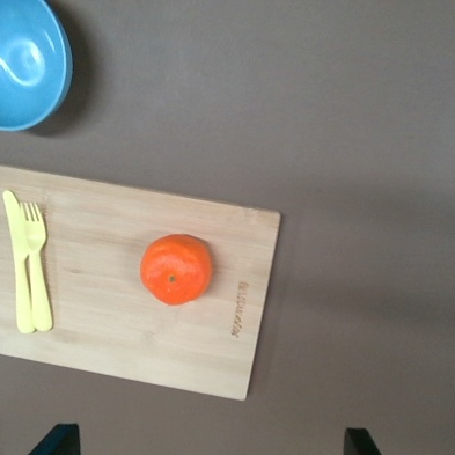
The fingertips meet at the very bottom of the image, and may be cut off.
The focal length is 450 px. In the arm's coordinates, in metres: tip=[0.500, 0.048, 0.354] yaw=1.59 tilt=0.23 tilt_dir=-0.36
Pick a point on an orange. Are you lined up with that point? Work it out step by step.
Orange: at (176, 261)
Going straight down, the gripper lands at: (257, 246)
Gap right in the picture ≈ -0.078 m
Gap up in the picture ≈ -0.003 m
Picture right, in the arm's axes = (cos(yaw), sin(yaw)) = (cos(1.59), sin(1.59)) = (-0.019, 1.000)
Picture up, in the arm's axes = (-sin(yaw), cos(yaw)) = (-1.000, -0.019)
Move = gap right × picture right + gap up × picture up = -0.078 × (-0.019, 1.000) + (-0.003) × (-1.000, -0.019) = (0.004, -0.078) m
New position = tip + move = (0.500, 0.048) + (0.004, -0.078) = (0.504, -0.030) m
Distance to move = √(0.004² + (-0.078)²) = 0.078 m
Lined up (within 0.02 m)? 0.078 ≥ 0.02, so no
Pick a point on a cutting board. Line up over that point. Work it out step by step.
Cutting board: at (115, 330)
Going straight down, the gripper lands at: (257, 246)
Gap right in the picture ≈ -0.174 m
Gap up in the picture ≈ -0.105 m
Picture right, in the arm's axes = (cos(yaw), sin(yaw)) = (cos(1.59), sin(1.59)) = (-0.019, 1.000)
Picture up, in the arm's axes = (-sin(yaw), cos(yaw)) = (-1.000, -0.019)
Move = gap right × picture right + gap up × picture up = -0.174 × (-0.019, 1.000) + (-0.105) × (-1.000, -0.019) = (0.108, -0.172) m
New position = tip + move = (0.500, 0.048) + (0.108, -0.172) = (0.608, -0.124) m
Distance to move = √(0.108² + (-0.172)²) = 0.203 m
Lined up before moving (within 0.02 m)? 0.203 ≥ 0.02, so no
